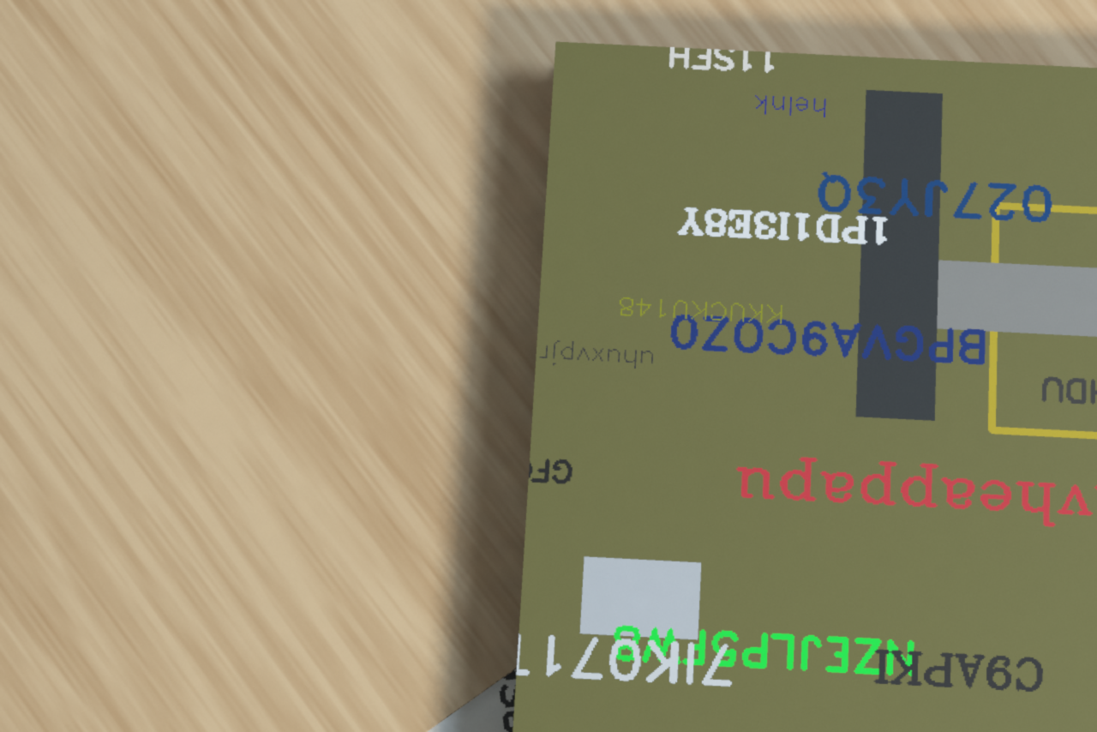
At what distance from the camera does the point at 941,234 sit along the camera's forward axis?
0.767 meters

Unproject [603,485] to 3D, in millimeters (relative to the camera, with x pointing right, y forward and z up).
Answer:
(11, 749, -23)

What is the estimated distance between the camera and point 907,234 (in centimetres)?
76.7

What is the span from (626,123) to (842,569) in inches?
3.97

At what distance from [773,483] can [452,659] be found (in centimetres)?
7.0

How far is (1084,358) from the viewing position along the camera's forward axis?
0.758 meters

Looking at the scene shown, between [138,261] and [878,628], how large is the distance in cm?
16.5

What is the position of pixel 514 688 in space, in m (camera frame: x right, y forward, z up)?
(-0.006, 0.749, -0.062)

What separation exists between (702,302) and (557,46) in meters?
0.061

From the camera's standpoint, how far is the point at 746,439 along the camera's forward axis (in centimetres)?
75.2

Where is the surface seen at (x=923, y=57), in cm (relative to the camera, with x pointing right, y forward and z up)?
(7.6, 79.4, 6.2)

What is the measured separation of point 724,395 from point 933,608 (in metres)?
0.058

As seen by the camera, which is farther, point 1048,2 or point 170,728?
point 1048,2

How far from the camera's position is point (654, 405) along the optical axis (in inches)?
29.72

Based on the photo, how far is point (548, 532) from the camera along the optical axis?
746 millimetres

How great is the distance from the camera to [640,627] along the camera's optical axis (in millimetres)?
740

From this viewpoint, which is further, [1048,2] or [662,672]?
[1048,2]

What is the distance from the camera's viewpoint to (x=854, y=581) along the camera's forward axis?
742mm

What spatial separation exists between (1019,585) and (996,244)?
2.73 inches

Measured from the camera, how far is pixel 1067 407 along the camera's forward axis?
2.475ft
